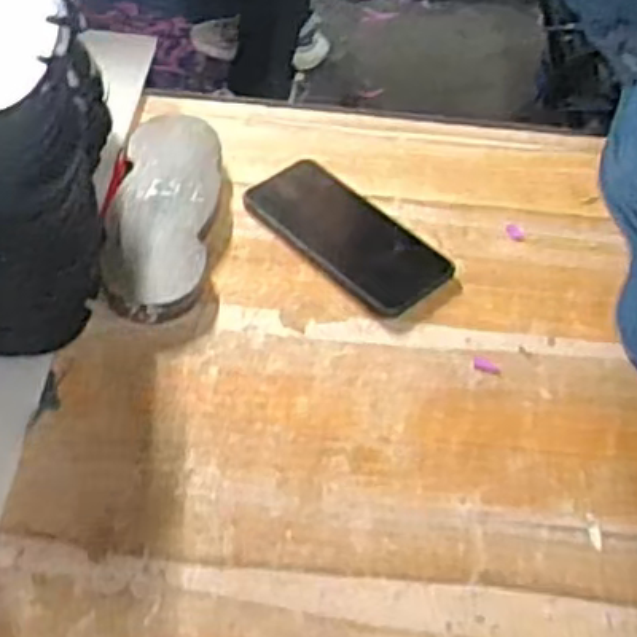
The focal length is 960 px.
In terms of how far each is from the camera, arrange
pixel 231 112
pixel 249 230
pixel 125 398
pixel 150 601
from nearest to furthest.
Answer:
pixel 150 601 → pixel 125 398 → pixel 249 230 → pixel 231 112

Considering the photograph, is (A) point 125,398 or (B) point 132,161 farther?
(B) point 132,161

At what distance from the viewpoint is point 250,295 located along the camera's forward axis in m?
0.686

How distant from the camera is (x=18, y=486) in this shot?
1.849ft

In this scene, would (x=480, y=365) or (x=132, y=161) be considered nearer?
(x=480, y=365)

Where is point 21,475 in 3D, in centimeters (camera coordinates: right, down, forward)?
(-17.7, 9.3, 56.8)

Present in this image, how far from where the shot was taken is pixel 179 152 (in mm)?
753

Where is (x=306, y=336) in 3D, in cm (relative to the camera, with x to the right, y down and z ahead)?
(-0.9, 1.2, 67.1)

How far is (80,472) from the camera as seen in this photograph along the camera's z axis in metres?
0.576

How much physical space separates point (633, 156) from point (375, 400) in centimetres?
31.4

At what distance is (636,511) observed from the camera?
597 mm

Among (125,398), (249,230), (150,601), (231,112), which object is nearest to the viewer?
(150,601)

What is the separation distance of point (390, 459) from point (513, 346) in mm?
131

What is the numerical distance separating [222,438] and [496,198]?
31.6 cm

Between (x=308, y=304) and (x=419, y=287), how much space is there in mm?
84

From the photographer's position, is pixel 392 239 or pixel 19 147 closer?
pixel 19 147

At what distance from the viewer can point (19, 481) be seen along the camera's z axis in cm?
56.5

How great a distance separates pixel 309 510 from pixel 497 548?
110mm

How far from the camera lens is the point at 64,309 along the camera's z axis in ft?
2.062

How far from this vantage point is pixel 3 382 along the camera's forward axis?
608mm

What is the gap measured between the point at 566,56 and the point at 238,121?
4.014 feet

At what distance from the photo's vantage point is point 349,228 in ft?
2.436

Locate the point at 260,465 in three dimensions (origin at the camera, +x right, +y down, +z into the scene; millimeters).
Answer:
(-36, 90, 597)
